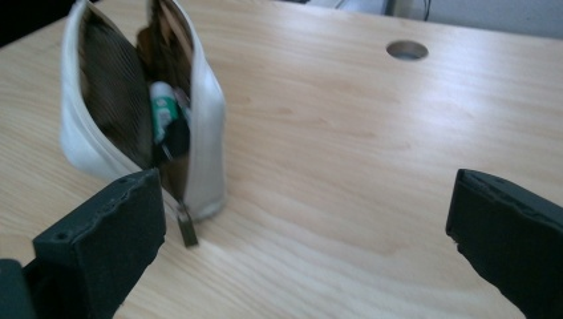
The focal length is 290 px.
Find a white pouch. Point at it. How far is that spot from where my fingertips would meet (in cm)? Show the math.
Where the fingertips would meet: pixel (303, 176), depth ~ 11.2 cm
White pouch: pixel (110, 69), depth ~ 24.6 cm
Forward = object depth - fingertip depth = 24.6 - 11.2 = 13.4 cm
Right of the fingertips ~ -15.4 cm
Down from the fingertips ~ -8.3 cm
Total distance = sqrt(forward**2 + right**2 + down**2) = sqrt(13.4**2 + (-15.4)**2 + (-8.3)**2) = 22.0 cm
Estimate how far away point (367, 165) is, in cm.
24.7
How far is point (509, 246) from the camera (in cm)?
6.6
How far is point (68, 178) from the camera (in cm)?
26.0
